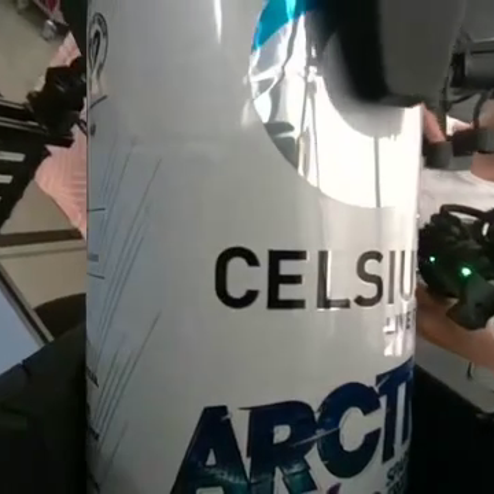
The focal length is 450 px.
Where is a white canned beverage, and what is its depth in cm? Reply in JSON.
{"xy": [254, 170], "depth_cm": 6.1}
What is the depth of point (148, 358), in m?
0.065
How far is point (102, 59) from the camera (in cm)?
6.9
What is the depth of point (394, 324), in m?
0.067
